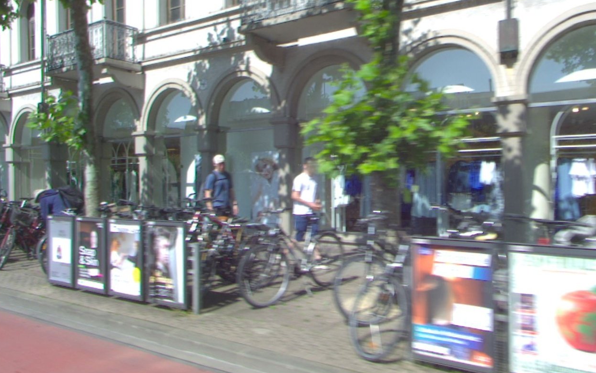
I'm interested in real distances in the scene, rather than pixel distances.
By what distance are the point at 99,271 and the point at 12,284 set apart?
185 centimetres

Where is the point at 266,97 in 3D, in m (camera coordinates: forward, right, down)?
(11.64, -0.75, -2.11)

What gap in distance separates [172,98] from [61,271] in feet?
24.3

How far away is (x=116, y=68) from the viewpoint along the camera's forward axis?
13.2m

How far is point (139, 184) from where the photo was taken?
51.2 ft

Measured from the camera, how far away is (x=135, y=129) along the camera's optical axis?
49.7ft

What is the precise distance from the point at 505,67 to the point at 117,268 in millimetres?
6552

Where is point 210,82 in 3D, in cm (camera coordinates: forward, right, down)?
(1201, -212, -249)

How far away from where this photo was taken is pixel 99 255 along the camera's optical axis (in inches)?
250

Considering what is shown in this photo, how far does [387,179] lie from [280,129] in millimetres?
5729

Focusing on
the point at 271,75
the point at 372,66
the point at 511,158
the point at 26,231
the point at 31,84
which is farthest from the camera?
the point at 31,84

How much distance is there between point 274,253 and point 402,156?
1.84m

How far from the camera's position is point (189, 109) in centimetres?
1336

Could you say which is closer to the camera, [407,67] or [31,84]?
[407,67]

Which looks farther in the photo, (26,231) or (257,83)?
(257,83)

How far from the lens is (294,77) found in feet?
33.7

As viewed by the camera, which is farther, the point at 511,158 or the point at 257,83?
the point at 257,83

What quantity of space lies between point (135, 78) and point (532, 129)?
33.6ft

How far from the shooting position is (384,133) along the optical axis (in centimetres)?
508

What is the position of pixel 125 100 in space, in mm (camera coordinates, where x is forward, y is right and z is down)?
(14754, -5084, -2473)

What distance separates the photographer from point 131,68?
13.1 meters

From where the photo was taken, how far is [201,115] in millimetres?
12091

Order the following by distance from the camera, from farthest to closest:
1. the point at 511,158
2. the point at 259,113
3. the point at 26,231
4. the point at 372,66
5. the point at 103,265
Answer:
the point at 259,113, the point at 26,231, the point at 511,158, the point at 103,265, the point at 372,66
